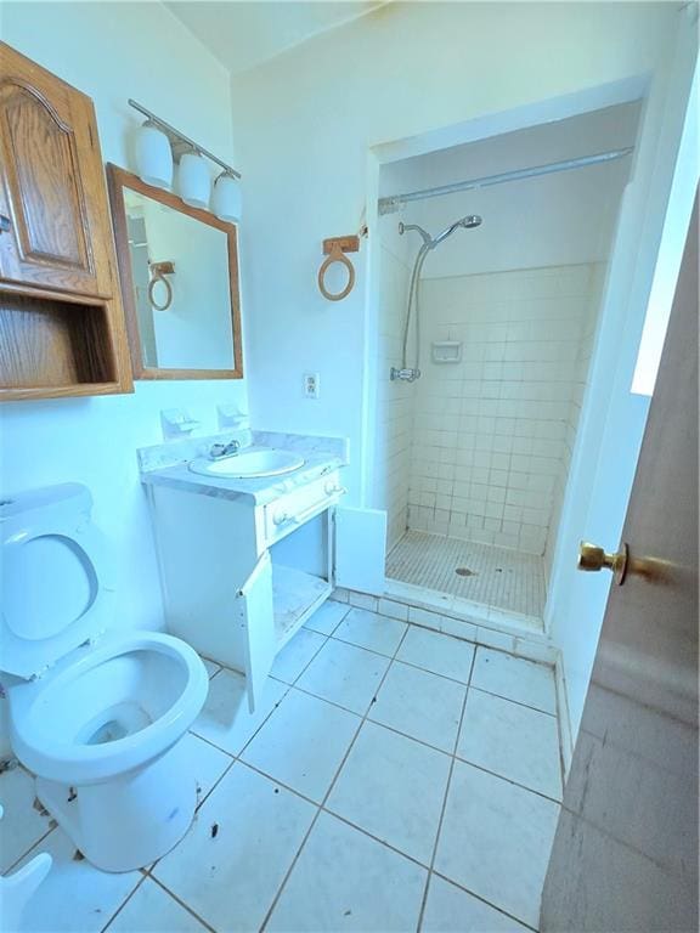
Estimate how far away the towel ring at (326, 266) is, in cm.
152.0
